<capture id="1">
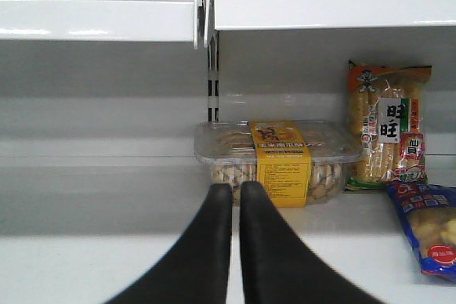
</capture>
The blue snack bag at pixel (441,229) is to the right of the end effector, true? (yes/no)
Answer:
Yes.
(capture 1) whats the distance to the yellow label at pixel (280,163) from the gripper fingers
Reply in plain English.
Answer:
From the fingertips, the distance to the yellow label at pixel (280,163) comes to 40.5 cm.
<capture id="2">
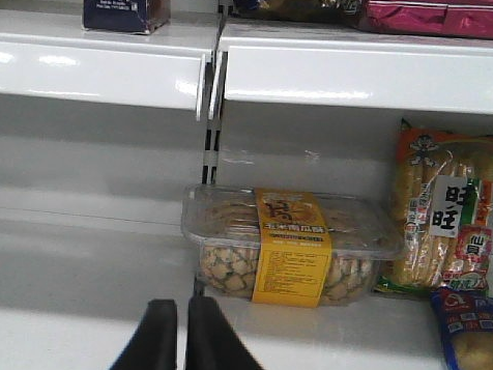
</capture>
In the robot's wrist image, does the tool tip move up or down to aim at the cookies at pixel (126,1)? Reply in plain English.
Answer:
Seen from the hand camera, aiming at the cookies at pixel (126,1) calls for a shift up.
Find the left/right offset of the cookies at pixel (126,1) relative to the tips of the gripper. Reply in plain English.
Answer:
The TCP must translate sideways to align with the cookies at pixel (126,1), by 3.0 cm left.
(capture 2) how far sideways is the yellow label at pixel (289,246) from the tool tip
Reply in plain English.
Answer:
To line the gripper up with the yellow label at pixel (289,246), it needs to move 11.7 cm right.
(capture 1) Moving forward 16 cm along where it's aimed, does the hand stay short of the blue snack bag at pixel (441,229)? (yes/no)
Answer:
Yes.
